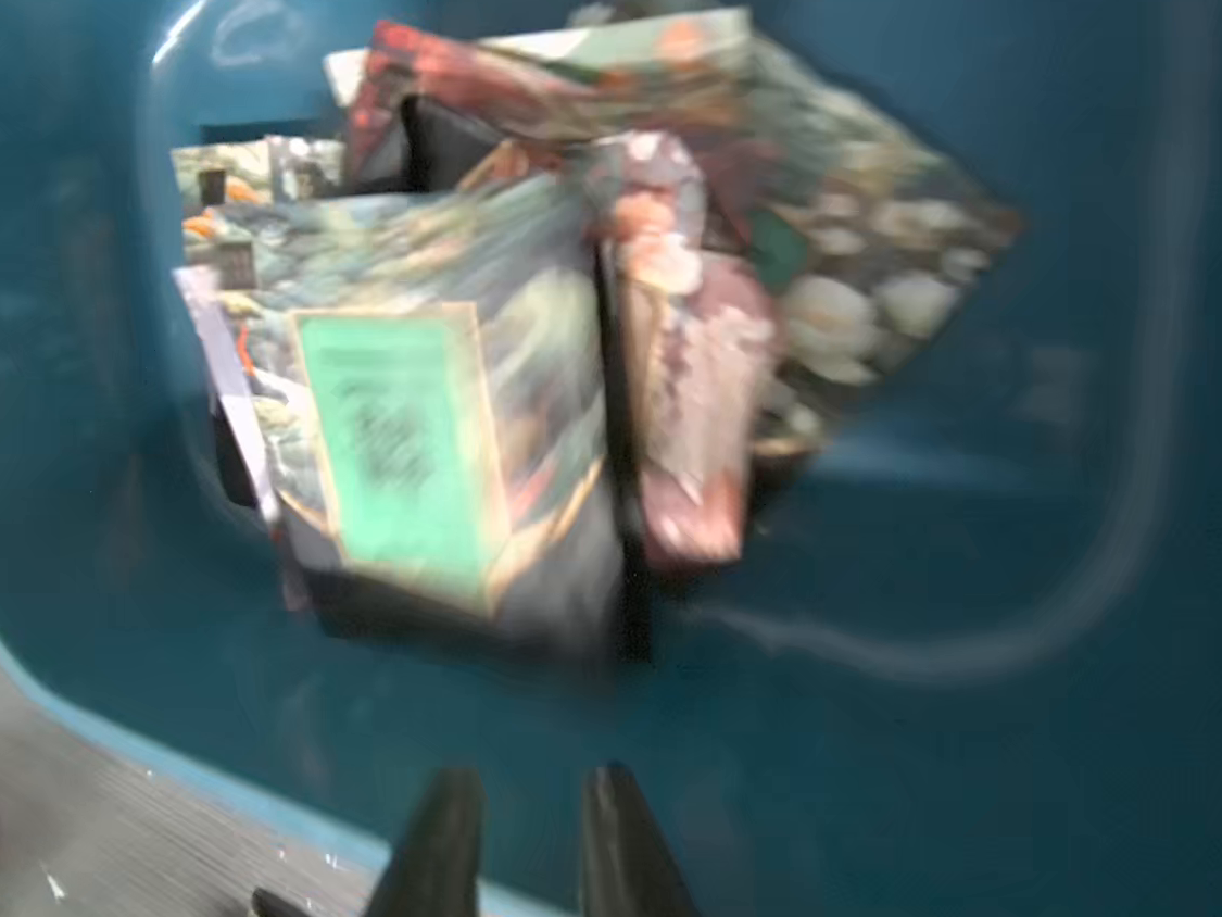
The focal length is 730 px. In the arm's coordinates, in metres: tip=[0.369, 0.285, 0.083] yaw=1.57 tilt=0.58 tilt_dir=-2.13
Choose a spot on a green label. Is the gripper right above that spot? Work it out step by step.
Green label: pixel (397, 373)
Spot straight below the gripper: (701, 606)
Error right in the image ≈ -0.038 m
Error up in the image ≈ 0.047 m
Image right, in the arm's axes = (cos(yaw), sin(yaw)) = (cos(1.57), sin(1.57)) = (0.001, 1.000)
Image up, in the arm's axes = (-sin(yaw), cos(yaw)) = (-1.000, 0.001)
Move = error right × image right + error up × image up = -0.038 × (0.001, 1.000) + 0.047 × (-1.000, 0.001) = (-0.047, -0.038) m
Goal = tip + move = (0.369, 0.285) + (-0.047, -0.038) = (0.322, 0.247) m
Distance to move = √((-0.047)² + (-0.038)²) = 0.060 m
Lined up (within 0.02 m)? 0.060 ≥ 0.02, so no
